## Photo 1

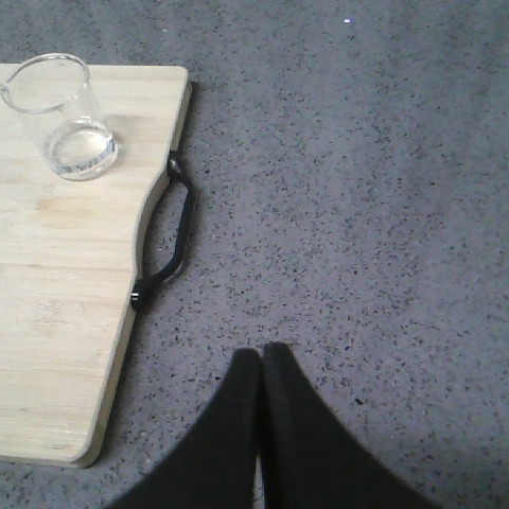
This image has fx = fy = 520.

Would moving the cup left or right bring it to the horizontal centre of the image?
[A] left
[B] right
[B] right
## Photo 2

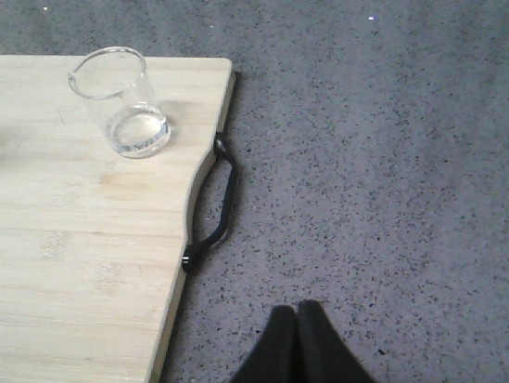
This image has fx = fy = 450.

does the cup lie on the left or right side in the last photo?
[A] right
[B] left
[B] left
